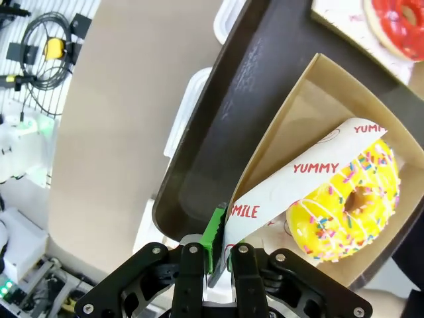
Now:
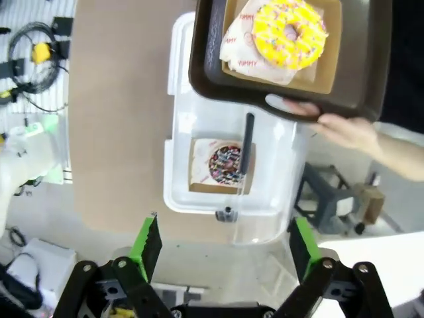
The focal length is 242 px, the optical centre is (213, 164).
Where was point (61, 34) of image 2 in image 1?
[79, 35]
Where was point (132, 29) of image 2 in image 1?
[144, 66]
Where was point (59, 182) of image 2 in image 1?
[41, 185]
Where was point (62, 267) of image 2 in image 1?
[31, 246]
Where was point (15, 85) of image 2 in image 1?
[22, 73]
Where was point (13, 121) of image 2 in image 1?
[11, 109]
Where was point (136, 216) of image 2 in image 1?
[103, 254]
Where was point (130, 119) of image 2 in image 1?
[118, 165]
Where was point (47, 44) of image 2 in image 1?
[62, 41]
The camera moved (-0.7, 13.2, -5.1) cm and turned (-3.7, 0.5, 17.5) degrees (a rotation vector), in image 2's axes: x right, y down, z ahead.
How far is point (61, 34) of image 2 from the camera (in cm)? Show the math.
Match in image 1: (79, 35)
Lens distortion: too large to triangulate
Depth by eye ≈ 53.9 cm
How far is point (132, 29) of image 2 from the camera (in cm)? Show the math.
Match in image 1: (144, 66)
Lens distortion: too large to triangulate
Depth by eye ≈ 44.8 cm
